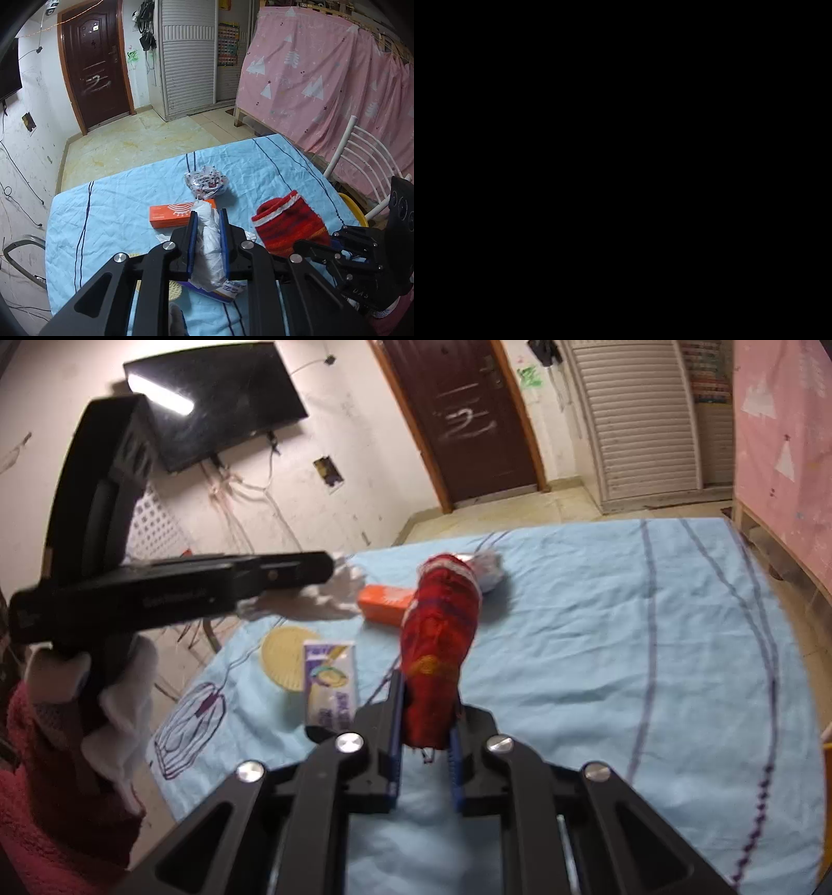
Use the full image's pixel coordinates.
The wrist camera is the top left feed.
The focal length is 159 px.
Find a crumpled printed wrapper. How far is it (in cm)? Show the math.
Position in the image: (207, 182)
Endpoints: (190, 189), (225, 175)
Size in pixels = √((225 - 190)² + (189 - 175)²) = 38 px
Physical size ≈ 5.8 cm
Distance from the camera = focal length × physical size / size in pixels = 159 × 5.8 / 38 = 24.3 cm
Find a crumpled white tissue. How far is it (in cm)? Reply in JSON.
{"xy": [210, 248], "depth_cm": 9.5}
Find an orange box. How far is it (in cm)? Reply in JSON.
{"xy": [173, 215], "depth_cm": 20.2}
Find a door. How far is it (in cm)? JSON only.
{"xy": [95, 67], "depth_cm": 133.1}
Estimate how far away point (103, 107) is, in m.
1.773
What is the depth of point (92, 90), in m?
1.515
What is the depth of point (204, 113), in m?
2.074
